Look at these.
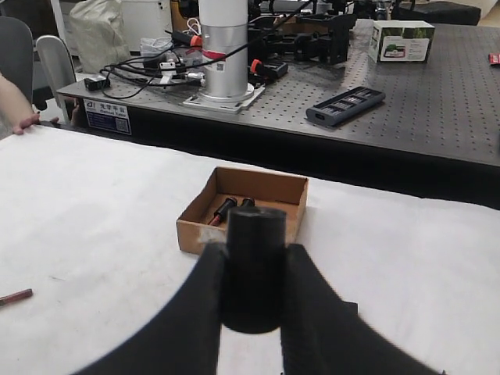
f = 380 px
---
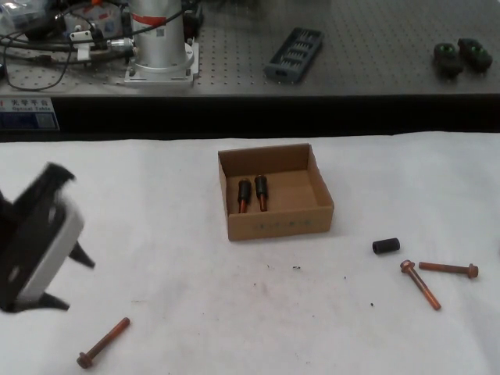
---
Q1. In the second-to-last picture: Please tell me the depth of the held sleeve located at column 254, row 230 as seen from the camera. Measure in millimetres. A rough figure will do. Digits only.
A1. 109

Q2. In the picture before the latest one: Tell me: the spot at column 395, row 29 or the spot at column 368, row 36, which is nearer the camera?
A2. spot at column 395, row 29

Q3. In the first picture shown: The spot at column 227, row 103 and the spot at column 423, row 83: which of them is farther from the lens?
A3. spot at column 423, row 83

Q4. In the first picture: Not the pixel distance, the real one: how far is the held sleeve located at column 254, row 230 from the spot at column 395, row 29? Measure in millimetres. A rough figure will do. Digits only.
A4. 1070

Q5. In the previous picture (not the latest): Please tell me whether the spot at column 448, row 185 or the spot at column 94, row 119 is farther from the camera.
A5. spot at column 94, row 119

